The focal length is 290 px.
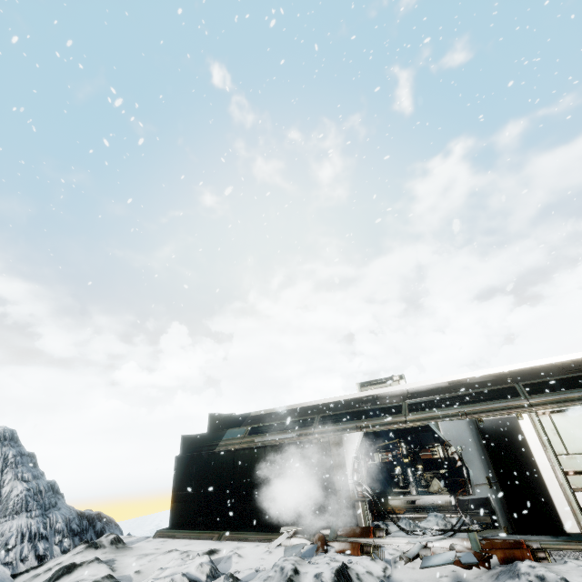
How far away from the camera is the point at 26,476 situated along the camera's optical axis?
1221 cm

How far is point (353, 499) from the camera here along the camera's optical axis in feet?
30.1

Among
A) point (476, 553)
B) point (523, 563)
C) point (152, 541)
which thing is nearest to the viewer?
point (523, 563)

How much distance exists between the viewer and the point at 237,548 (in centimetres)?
939

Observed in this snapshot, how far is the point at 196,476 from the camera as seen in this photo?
12.9 metres

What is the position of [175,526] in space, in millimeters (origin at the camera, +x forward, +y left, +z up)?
(12445, 4920, -10092)

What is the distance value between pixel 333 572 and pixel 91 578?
22.9 ft

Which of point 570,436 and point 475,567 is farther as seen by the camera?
point 570,436

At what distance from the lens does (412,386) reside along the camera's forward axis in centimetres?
1272

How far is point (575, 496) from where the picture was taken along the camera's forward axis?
7.24m

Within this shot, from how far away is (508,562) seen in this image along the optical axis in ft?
20.4

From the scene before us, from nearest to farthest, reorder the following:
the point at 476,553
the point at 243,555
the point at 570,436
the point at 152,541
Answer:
1. the point at 476,553
2. the point at 570,436
3. the point at 243,555
4. the point at 152,541

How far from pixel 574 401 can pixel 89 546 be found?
16137 millimetres

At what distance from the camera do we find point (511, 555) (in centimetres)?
625

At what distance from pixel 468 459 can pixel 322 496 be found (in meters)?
5.06

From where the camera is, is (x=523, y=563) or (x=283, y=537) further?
(x=283, y=537)

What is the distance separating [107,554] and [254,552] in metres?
5.26

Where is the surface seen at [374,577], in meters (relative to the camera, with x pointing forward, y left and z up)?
(6.67, -1.91, -6.57)

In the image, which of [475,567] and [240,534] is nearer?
[475,567]

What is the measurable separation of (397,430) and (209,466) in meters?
10.0

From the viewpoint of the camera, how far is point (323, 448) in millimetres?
10812

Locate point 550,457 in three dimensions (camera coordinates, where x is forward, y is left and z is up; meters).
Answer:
(7.72, -6.89, -4.43)

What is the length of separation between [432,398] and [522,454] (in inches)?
123
